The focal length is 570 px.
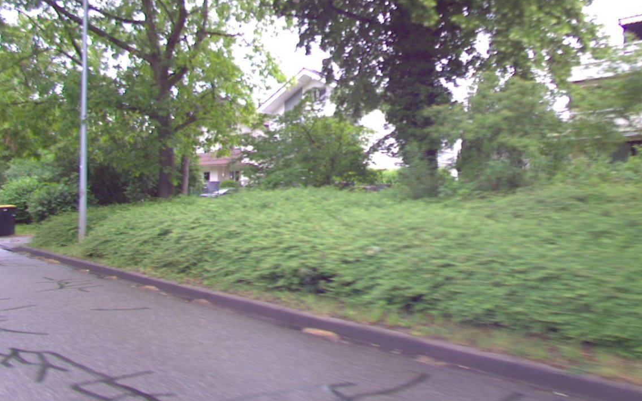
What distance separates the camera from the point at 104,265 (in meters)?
11.8

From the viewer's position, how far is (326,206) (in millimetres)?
10975

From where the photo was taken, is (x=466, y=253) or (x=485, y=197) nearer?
(x=466, y=253)

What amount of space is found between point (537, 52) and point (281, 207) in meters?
6.70

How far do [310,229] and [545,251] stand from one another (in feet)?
12.0

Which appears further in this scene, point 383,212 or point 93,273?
point 93,273

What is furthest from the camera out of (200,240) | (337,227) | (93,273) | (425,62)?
(425,62)

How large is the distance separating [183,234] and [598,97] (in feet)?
32.3

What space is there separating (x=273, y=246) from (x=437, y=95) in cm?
831

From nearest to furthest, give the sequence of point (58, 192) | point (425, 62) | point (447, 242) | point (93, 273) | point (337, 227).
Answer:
1. point (447, 242)
2. point (337, 227)
3. point (93, 273)
4. point (425, 62)
5. point (58, 192)

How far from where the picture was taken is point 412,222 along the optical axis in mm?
8479

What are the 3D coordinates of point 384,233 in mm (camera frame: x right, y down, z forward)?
(900, 438, 7899)

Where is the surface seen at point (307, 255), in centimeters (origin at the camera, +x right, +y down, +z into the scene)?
(-17, 74, 806)

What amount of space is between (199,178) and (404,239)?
74.7 feet

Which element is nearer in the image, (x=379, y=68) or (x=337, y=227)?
(x=337, y=227)

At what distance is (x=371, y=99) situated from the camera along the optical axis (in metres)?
14.8

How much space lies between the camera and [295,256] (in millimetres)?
8060

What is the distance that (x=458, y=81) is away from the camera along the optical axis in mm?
16078

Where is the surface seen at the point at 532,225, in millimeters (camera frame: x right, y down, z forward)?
(2849, 325, 7382)

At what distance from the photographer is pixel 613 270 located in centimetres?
547

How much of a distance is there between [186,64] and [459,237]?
1386cm

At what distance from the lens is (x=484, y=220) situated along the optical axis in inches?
316

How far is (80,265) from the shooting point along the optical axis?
41.4 ft
